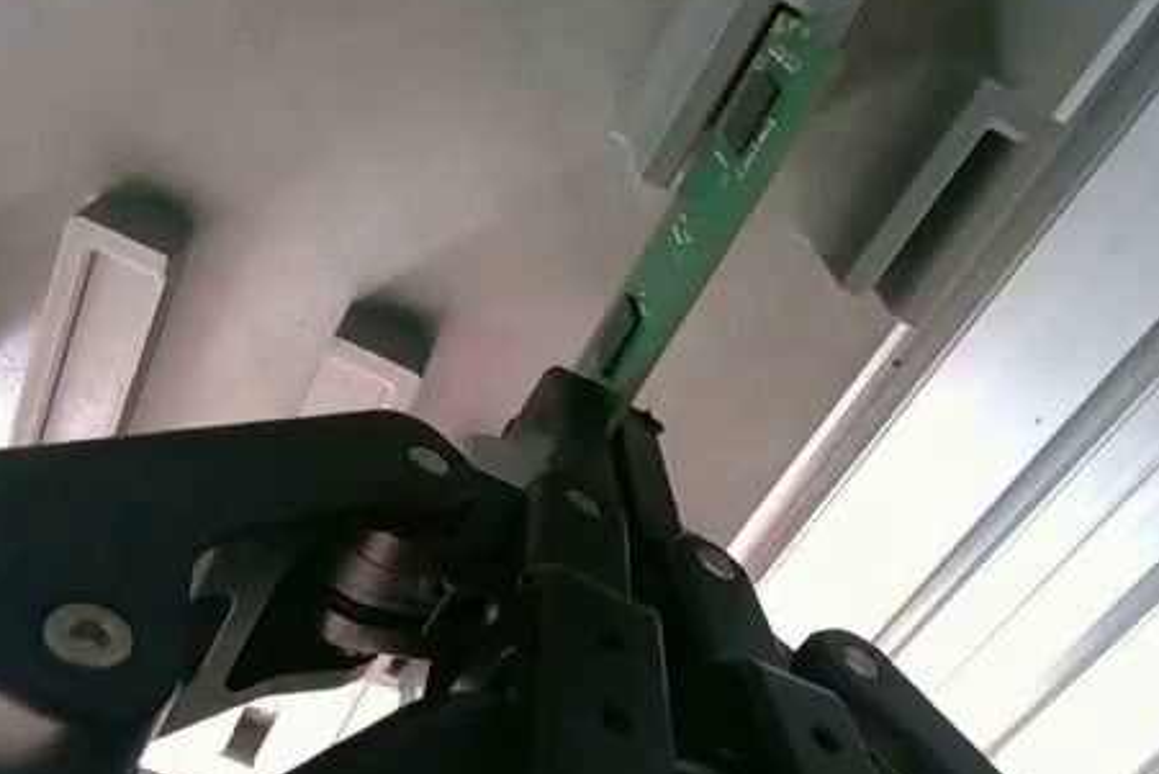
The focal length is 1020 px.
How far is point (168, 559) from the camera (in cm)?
8.5
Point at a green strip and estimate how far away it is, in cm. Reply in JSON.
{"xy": [746, 142], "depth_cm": 14.8}
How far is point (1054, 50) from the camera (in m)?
0.16
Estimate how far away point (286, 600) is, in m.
0.11
